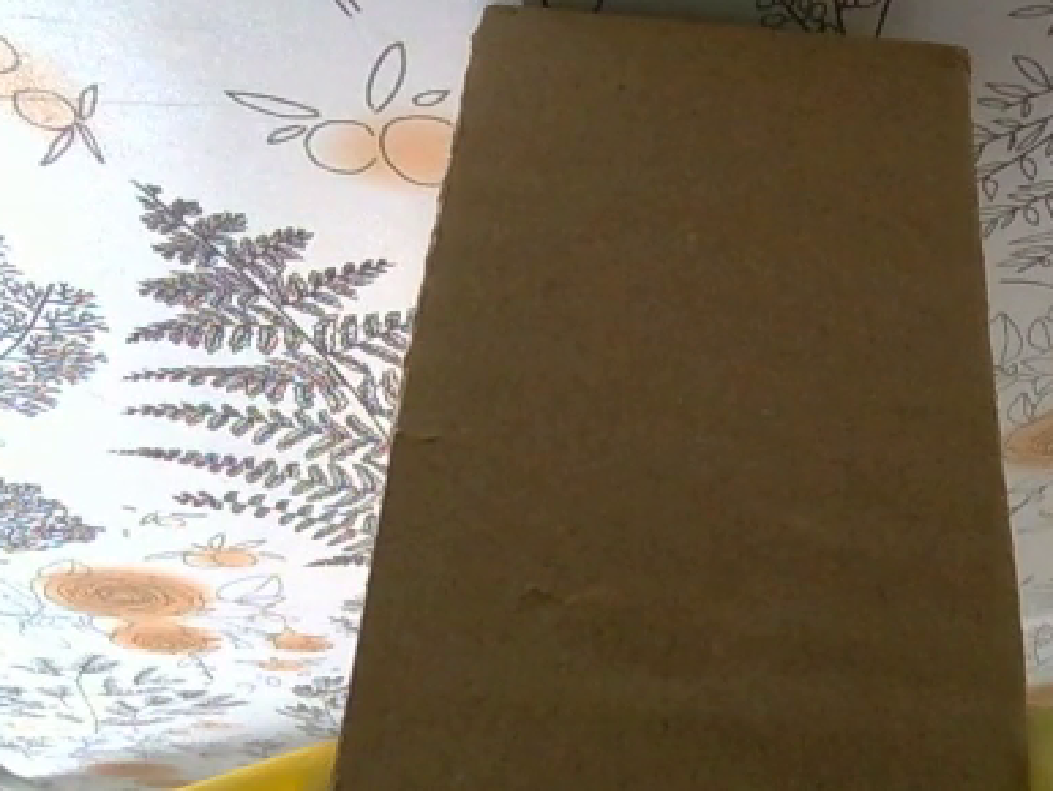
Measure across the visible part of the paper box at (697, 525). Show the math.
Real size ≈ 5.1 cm
Edge pixels: (380, 525), (1007, 525)
Apparent size = 1007 - 380 = 627 px
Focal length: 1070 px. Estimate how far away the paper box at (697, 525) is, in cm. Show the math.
Distance = focal length * real size / apparent size = 1070 * 5.1 / 627 = 8.7 cm
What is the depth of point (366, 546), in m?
0.248
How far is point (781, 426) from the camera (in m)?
0.089
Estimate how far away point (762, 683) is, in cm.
8.1
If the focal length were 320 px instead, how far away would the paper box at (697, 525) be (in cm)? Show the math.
Distance = focal length * real size / apparent size = 320 * 5.1 / 627 = 2.6 cm
